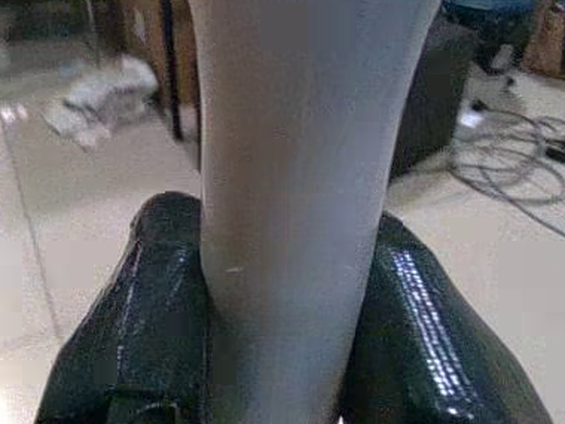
[request] How far is the surface at [257, 423] from where the picture was taken in meters? Answer in a sentence.
[reply] The camera is 0.080 m from the surface at [257, 423].
[request] Give an estimate of the distance between the surface at [348, 308] and the surface at [79, 109]. Give it in meters. Tell me briefly.
[reply] Approximately 1.507 m.
[request] When you look at this photo, can you tell me which of the two, the surface at [79, 109] or the surface at [350, 331], is positioned farther away from the camera that took it? Tell me briefly.
[reply] the surface at [79, 109]
[request] please estimate depth for the surface at [231, 308]
Give it in meters. Tell me briefly.
[reply] Approximately 0.070 m.
[request] need distance the surface at [231, 308] to the surface at [283, 323]
Give it in meters. Tell me briefly.
[reply] approx 0.006 m
[request] How much distance lies between the surface at [89, 323] and the surface at [350, 331], point to point in meters? Tell me briefly.
[reply] Close to 0.031 m.
[request] camera to the surface at [283, 323] distance pls
Give it in meters. Answer in a sentence.
[reply] I'd estimate 0.070 m.
